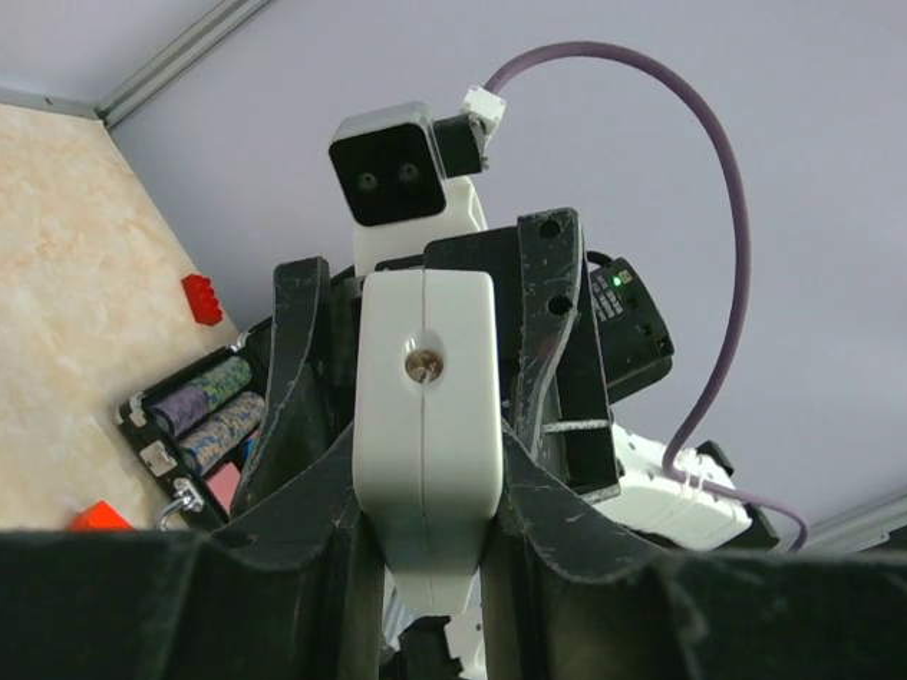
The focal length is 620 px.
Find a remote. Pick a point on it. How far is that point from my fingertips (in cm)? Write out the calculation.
Where the fingertips would meet: pixel (430, 425), depth ~ 14.9 cm
Remote: pixel (431, 388), depth ~ 9.0 cm
Forward = object depth - fingertip depth = 9.0 - 14.9 = -5.9 cm
Right of the fingertips ~ 0.0 cm
Down from the fingertips ~ -1.3 cm
Distance = sqrt(forward**2 + right**2 + down**2) = sqrt((-5.9)**2 + 0.0**2 + (-1.3)**2) = 6.0 cm
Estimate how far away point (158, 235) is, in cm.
80.1
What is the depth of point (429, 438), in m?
0.09
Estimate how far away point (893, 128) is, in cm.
74.0
